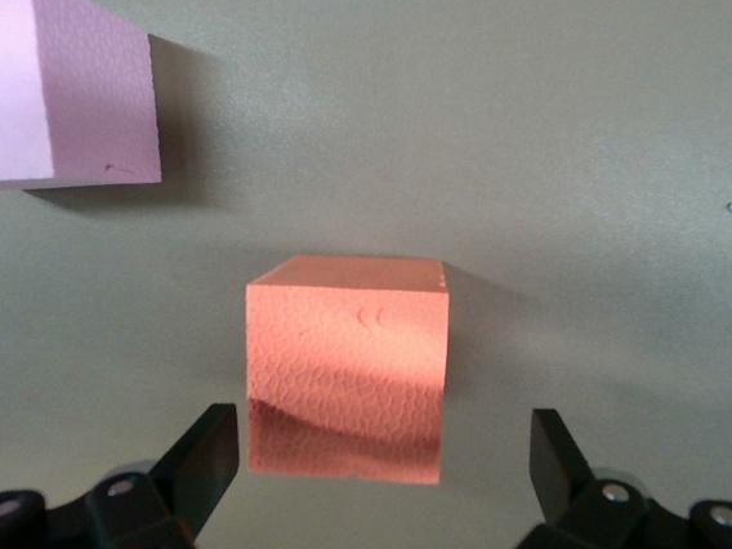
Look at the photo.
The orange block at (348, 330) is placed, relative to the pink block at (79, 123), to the right in this shot.
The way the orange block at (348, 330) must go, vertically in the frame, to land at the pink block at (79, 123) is up.
